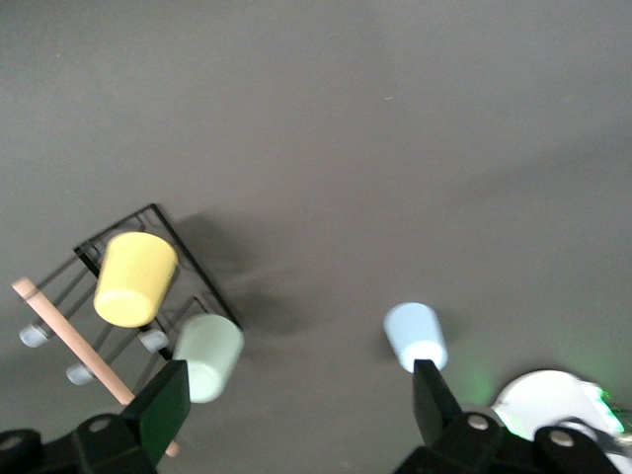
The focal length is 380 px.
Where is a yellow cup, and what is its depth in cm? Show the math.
Position in the image: (139, 261)
Endpoints: (121, 325), (147, 233)
Span in pixels = √((147 − 121)² + (325 − 233)²) = 96 px
Real span ≈ 10.5 cm
Distance = focal length × real span / span in pixels = 380 × 10.5 / 96 = 41.6 cm
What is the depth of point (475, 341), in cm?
60.9
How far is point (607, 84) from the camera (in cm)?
46.2
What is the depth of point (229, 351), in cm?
46.1
